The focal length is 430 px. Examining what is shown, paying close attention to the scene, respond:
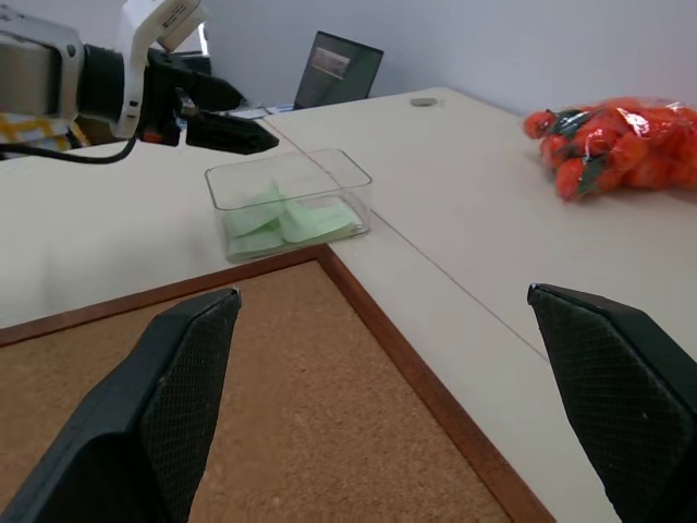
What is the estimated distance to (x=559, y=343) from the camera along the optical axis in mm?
90

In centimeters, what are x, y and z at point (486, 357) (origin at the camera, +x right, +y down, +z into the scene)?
(9.8, 6.6, 29.3)

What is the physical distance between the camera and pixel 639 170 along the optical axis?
45.6 centimetres

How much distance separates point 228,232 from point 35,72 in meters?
0.165

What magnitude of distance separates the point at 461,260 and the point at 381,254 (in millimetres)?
72

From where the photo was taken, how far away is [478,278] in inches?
14.35

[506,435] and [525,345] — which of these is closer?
[506,435]

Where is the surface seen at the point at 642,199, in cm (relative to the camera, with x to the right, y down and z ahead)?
(33.2, -6.8, 47.2)

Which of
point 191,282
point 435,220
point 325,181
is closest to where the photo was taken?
point 191,282

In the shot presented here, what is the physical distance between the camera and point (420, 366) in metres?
0.269

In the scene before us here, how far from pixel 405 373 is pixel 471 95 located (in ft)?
2.273

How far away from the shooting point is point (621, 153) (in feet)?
1.432

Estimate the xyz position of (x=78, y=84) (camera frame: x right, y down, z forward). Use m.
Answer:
(-0.170, -0.114, 0.272)

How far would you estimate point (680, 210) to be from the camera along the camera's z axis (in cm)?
45.2

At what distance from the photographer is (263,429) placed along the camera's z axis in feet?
0.772

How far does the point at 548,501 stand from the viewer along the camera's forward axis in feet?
0.703

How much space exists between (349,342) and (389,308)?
0.059 meters

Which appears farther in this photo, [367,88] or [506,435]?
[367,88]

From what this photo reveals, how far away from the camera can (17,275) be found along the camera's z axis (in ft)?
1.210

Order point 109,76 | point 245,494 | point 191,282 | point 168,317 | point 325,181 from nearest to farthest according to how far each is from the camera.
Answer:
point 168,317 < point 245,494 < point 109,76 < point 191,282 < point 325,181

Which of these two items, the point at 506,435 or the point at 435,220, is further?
the point at 435,220

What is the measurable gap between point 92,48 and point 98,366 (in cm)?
20.6

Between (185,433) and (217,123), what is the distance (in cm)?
31.5
